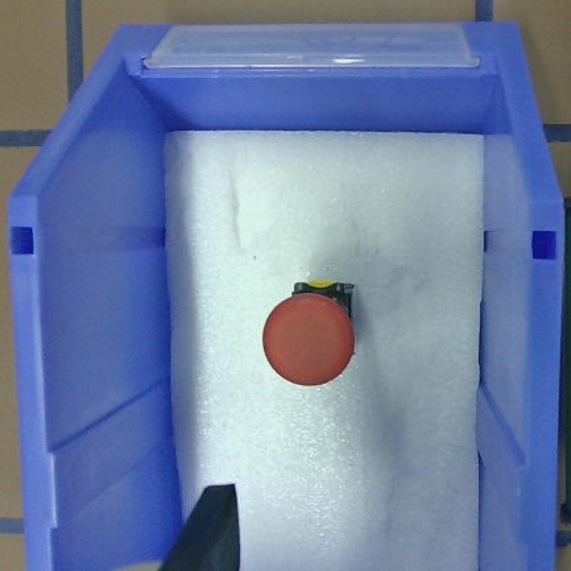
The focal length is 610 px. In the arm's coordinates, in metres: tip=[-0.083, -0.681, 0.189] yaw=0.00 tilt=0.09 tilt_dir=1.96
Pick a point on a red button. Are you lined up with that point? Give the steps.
Red button: pixel (309, 332)
Spot straight below the gripper: (409, 376)
Gap right in the image ≈ -0.042 m
Gap up in the image ≈ 0.034 m
Image right, in the arm's axes = (cos(yaw), sin(yaw)) = (cos(0.00), sin(0.00)) = (1.000, 0.000)
Image up, in the arm's axes = (-sin(yaw), cos(yaw)) = (0.000, 1.000)
Move = gap right · image right + gap up · image up = -0.042 · (1.000, 0.000) + 0.034 · (0.000, 1.000) = (-0.042, 0.034) m
Target = tip + move = (-0.083, -0.681) + (-0.042, 0.034) = (-0.125, -0.647) m
Distance to move = √((-0.042)² + 0.034²) = 0.054 m
Lined up (within 0.02 m)? 0.054 ≥ 0.02, so no
